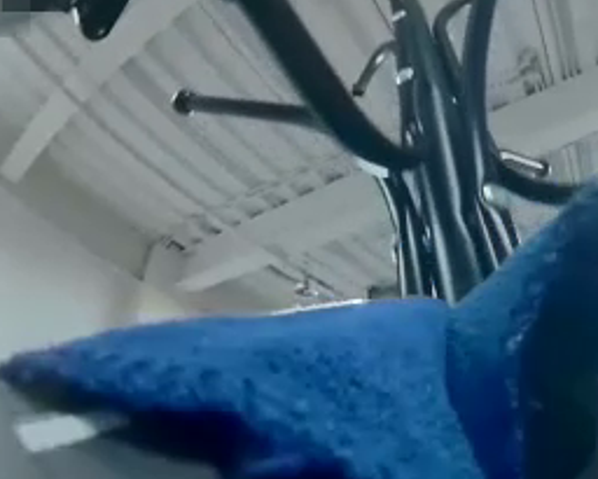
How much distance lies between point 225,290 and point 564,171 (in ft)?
11.139

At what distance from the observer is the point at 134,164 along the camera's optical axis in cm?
267.3

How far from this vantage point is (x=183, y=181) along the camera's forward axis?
277.3cm

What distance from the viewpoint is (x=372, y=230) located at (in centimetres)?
304.8

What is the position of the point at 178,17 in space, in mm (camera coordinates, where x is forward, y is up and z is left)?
(1687, 1060, 698)

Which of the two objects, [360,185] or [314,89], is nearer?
[314,89]

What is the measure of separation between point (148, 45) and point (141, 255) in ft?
6.503

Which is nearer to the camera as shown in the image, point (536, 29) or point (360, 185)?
point (536, 29)

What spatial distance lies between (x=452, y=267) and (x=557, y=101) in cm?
214.4

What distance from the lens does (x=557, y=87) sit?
5.195 ft

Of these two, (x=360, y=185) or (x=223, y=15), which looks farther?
(x=360, y=185)

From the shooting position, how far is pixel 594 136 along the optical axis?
1.866 meters

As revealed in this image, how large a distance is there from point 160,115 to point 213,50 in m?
0.635

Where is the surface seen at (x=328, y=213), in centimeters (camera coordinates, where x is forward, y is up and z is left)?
(250.9, 17.2, -19.4)

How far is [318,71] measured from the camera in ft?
0.348

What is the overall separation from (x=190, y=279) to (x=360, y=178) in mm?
1755

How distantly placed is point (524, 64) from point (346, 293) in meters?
3.091

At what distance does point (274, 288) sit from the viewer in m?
3.952

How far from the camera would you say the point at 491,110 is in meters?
1.867

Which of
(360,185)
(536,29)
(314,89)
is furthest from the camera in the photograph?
(360,185)

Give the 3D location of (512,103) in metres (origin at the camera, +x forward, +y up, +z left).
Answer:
(1.775, 0.805, -1.267)

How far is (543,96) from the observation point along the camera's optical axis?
5.359 feet

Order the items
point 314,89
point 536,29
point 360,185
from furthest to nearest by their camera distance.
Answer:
point 360,185 > point 536,29 > point 314,89
